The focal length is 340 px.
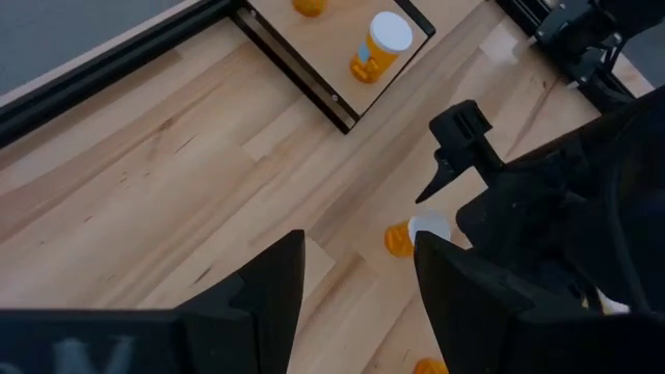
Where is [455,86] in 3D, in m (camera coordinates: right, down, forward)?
(0.178, -0.153, 0.495)

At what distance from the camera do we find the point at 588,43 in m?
0.543

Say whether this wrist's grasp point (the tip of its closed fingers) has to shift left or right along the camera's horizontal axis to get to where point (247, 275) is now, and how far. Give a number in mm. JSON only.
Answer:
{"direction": "left", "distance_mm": 29}

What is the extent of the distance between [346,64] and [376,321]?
28.7cm

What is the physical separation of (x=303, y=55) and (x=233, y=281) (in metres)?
0.341

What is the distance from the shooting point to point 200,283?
0.316m

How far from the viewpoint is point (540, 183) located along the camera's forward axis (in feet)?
0.734

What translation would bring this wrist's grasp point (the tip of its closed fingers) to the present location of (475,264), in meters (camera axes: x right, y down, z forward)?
(0.024, -0.001, -0.028)

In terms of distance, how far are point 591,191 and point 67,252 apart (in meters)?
0.402

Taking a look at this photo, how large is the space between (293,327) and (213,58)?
14.44 inches

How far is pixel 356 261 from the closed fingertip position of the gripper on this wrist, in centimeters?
27.1

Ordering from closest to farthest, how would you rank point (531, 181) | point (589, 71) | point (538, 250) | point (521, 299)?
point (521, 299), point (538, 250), point (531, 181), point (589, 71)

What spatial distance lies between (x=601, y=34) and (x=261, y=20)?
0.530 meters

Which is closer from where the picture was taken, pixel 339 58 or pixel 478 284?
pixel 478 284

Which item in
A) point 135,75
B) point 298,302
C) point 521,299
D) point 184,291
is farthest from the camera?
point 135,75

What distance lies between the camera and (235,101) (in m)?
0.374

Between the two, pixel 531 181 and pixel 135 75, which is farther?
pixel 135 75

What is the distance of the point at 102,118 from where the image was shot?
0.324 m

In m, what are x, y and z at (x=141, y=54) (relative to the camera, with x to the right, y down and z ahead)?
(-0.198, -0.140, 0.342)

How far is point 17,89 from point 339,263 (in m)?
0.343

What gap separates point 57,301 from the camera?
27.7cm

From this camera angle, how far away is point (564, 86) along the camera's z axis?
1.915 feet

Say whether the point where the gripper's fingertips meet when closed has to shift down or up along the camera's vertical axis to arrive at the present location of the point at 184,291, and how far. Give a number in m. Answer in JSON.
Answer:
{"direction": "down", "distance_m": 0.074}

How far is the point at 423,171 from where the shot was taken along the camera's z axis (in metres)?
0.435

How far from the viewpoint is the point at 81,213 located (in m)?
0.298

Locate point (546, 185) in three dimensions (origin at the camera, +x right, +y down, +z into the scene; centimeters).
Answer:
(14.0, -0.3, 22.1)

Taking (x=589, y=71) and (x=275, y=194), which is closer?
(x=275, y=194)
